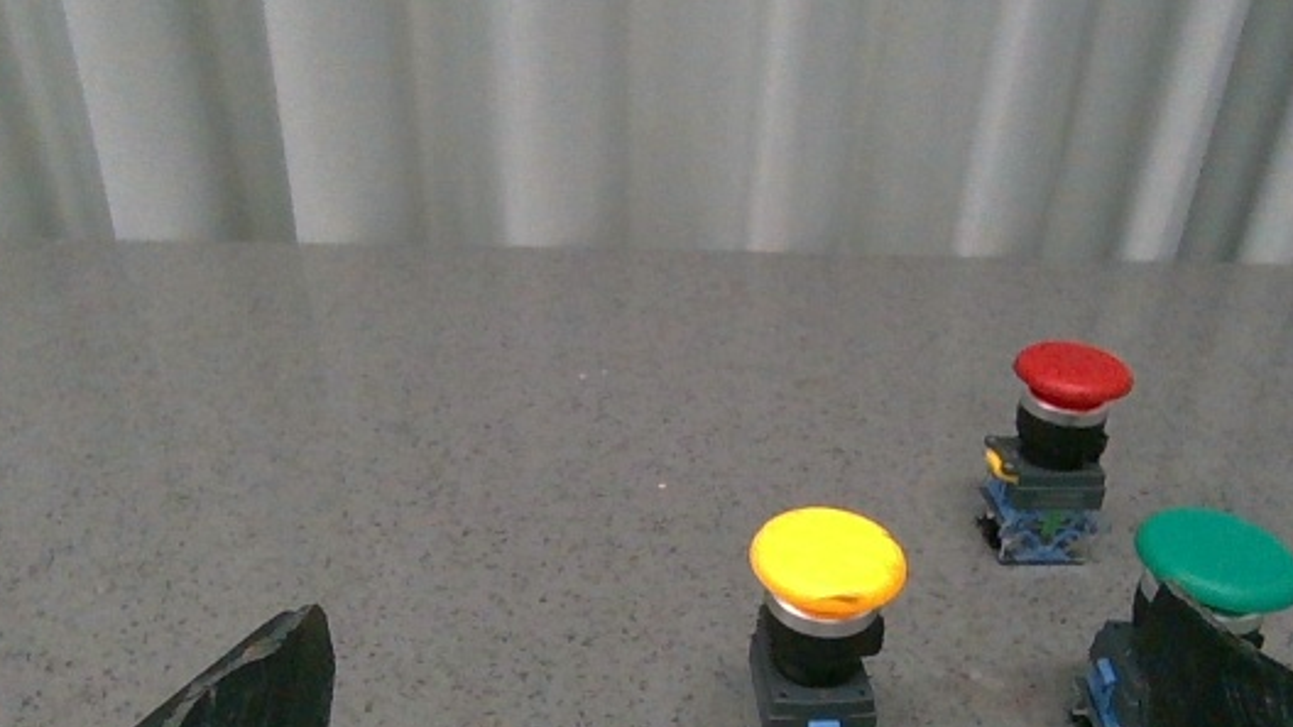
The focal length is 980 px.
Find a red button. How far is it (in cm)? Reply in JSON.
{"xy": [1066, 373], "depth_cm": 32.9}
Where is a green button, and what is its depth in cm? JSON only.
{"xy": [1225, 561], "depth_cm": 24.7}
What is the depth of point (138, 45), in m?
0.61
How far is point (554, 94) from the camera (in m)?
0.61
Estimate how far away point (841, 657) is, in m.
0.25
